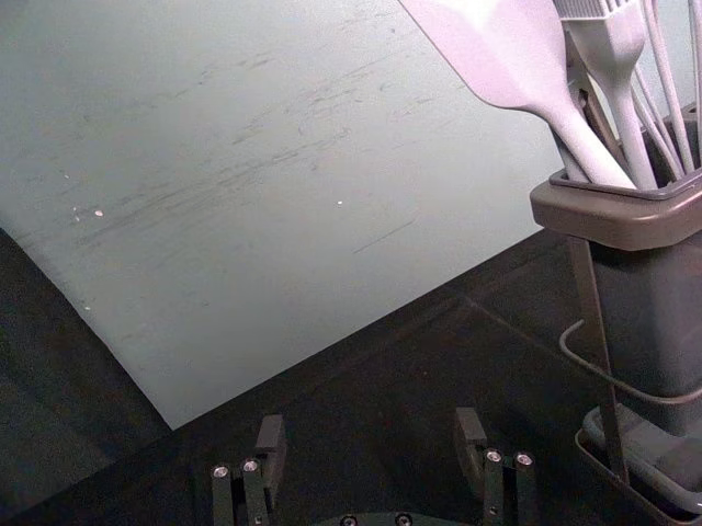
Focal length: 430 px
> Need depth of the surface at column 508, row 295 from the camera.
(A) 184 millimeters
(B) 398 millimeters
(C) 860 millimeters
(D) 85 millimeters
(B) 398 millimeters
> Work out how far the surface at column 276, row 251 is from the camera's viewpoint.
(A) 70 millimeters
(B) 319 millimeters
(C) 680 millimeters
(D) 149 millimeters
(C) 680 millimeters
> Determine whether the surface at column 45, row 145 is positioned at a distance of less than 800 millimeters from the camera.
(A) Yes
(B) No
(A) Yes
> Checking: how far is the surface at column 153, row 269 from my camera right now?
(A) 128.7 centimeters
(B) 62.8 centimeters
(B) 62.8 centimeters
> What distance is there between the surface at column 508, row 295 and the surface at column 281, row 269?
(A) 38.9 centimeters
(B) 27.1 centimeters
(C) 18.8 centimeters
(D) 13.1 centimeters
(A) 38.9 centimeters
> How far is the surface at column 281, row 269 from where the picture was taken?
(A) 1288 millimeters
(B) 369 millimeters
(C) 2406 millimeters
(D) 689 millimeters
(D) 689 millimeters
